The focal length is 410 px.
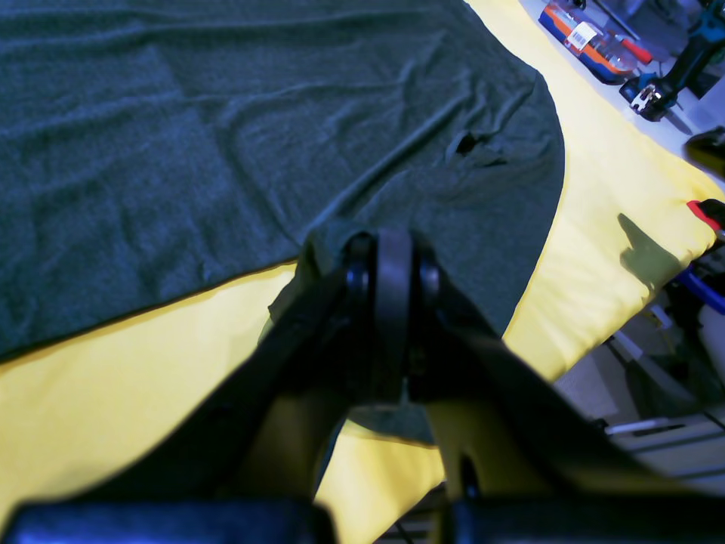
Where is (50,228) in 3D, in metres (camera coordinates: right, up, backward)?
(-0.166, 0.023, -0.228)

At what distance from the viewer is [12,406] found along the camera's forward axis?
192 millimetres

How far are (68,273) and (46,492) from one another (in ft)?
0.339

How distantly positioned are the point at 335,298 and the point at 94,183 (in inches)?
8.96

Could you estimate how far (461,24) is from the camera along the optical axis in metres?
0.604

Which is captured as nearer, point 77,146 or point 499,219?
point 77,146

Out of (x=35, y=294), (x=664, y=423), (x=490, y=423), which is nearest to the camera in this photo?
(x=490, y=423)

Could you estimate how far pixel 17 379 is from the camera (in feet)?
0.646

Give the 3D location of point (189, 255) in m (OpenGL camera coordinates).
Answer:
(-0.106, 0.010, -0.260)

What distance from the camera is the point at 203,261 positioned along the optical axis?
26.2cm

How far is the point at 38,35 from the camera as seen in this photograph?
0.295 metres

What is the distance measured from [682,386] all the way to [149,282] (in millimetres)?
1873

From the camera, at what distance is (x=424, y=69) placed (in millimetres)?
490

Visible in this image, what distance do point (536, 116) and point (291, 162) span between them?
0.373 meters

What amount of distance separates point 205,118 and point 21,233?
146 millimetres

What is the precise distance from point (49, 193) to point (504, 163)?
0.402 m

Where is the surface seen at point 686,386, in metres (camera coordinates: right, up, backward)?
(1.233, -0.435, -1.477)

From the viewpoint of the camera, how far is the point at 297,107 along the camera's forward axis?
368mm

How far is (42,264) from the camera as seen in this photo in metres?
0.218

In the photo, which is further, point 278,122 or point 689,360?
point 689,360

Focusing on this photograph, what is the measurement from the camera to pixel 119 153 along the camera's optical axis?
268mm

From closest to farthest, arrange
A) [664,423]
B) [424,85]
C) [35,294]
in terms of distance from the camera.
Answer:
[35,294], [424,85], [664,423]
